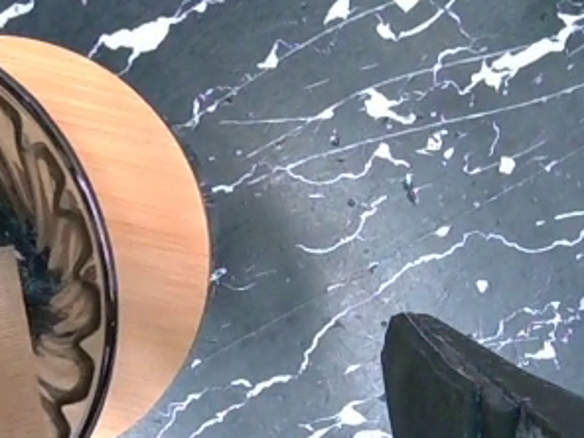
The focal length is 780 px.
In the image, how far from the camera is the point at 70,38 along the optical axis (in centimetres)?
30.9

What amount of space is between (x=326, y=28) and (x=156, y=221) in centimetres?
14.3

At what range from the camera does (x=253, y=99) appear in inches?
12.32

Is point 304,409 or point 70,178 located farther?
point 304,409

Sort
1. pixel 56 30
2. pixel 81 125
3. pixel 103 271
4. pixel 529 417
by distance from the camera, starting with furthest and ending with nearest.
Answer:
1. pixel 56 30
2. pixel 81 125
3. pixel 103 271
4. pixel 529 417

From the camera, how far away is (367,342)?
1.036 feet

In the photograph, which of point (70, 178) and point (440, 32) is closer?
point (70, 178)

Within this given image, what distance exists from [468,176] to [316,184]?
60 mm

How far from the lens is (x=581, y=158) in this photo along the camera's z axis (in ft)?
1.049

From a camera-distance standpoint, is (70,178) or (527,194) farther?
(527,194)

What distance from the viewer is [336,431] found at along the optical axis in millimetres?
315

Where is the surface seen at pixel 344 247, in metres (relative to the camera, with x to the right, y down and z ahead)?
(0.020, 0.012, 0.315)

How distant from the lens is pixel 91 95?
0.666ft

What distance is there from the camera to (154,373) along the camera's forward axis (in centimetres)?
20.3

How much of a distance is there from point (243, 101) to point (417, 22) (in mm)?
76

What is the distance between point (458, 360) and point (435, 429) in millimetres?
13

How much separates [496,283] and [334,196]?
73mm

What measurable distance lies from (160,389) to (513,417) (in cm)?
12.8

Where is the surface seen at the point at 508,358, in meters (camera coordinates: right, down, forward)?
(0.086, 0.056, 0.318)

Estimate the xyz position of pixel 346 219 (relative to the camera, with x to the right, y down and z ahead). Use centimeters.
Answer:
(2.1, 0.1, 31.5)

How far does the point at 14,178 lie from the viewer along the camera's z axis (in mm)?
163

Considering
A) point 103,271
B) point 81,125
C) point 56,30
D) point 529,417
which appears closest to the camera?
point 529,417

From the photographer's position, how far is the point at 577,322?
12.59 inches
